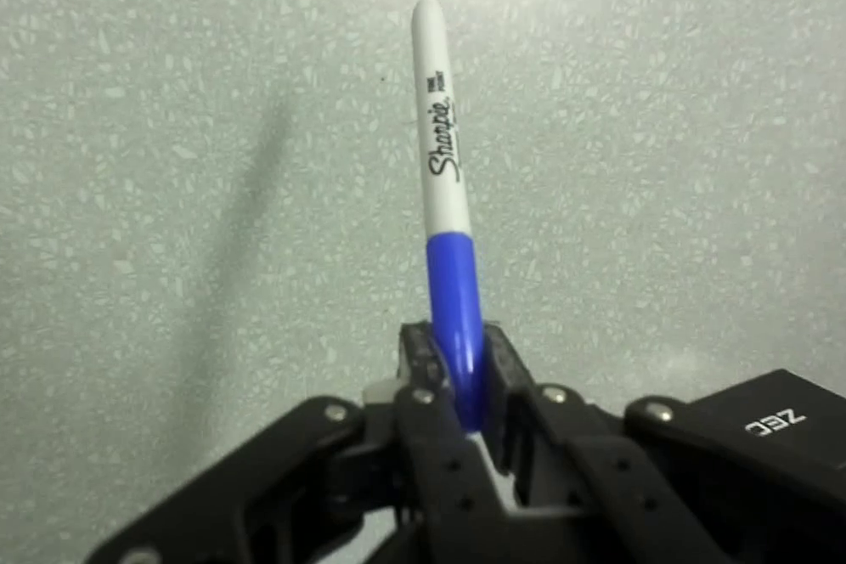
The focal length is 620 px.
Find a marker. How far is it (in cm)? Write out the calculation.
Position in the image: (451, 250)
Edge pixels: (424, 217), (468, 212)
Size in pixels = √((468 − 424)² + (217 − 212)²) = 44 px
True size ≈ 1.2 cm
Depth = focal length × true size / size in pixels = 620 × 1.2 / 44 = 16.9 cm
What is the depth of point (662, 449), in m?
0.113
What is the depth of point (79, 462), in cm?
29.5
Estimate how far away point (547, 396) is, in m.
0.126
